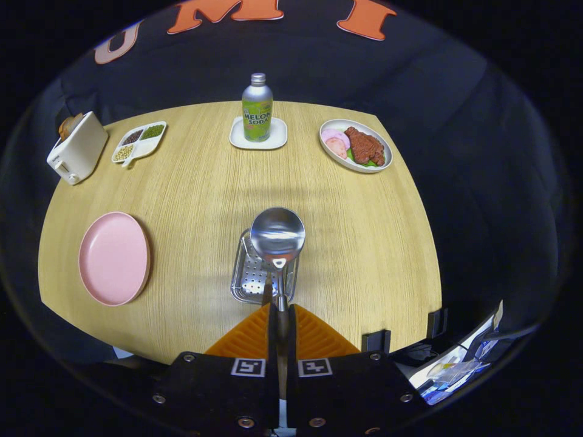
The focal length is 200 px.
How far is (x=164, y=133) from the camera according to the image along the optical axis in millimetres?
444

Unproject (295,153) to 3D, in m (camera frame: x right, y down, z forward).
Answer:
(0.010, -0.175, 0.442)

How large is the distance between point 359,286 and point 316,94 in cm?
72.4

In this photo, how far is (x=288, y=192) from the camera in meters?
0.394

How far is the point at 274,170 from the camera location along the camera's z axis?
0.413 metres

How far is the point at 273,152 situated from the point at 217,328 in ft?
1.414

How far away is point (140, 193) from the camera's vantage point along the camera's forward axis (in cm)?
35.3

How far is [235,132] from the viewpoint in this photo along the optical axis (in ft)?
1.474

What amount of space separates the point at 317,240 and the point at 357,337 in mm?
227

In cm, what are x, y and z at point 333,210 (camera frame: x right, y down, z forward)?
(8.3, -1.8, 38.8)

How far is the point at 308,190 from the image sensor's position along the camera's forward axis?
40.0cm

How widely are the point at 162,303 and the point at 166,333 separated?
0.219 ft

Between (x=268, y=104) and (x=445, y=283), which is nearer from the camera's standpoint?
(x=268, y=104)

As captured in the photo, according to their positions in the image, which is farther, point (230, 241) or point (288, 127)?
point (288, 127)

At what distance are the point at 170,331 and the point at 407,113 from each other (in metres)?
1.006

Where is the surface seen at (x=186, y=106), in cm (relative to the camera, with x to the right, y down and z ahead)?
(-35.9, -45.8, 51.9)

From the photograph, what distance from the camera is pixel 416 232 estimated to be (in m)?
0.393

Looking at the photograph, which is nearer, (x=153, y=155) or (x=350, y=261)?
(x=350, y=261)

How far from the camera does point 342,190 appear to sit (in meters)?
0.411

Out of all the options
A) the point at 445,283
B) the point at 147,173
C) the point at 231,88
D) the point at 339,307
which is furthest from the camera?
the point at 231,88

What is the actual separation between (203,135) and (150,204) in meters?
0.248

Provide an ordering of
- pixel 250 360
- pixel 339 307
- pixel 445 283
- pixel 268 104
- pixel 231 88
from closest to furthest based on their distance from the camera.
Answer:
pixel 250 360 < pixel 339 307 < pixel 268 104 < pixel 445 283 < pixel 231 88

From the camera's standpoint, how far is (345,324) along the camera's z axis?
29.8 centimetres
